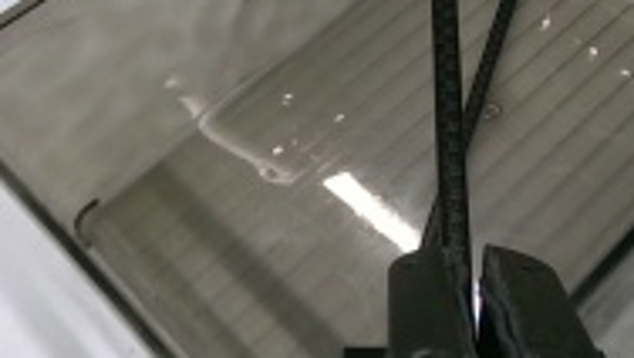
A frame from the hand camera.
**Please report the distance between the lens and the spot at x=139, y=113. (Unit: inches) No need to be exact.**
The depth is 10 inches.

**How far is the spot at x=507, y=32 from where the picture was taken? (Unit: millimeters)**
Its depth is about 269 millimeters.

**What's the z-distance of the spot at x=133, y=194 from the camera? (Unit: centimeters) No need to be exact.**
26 centimeters from the camera.

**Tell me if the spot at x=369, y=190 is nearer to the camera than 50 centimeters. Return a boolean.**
True

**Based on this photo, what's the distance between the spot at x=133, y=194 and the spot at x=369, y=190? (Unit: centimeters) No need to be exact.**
~8 centimeters

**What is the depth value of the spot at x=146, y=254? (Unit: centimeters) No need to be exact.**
I'd say 25 centimeters.

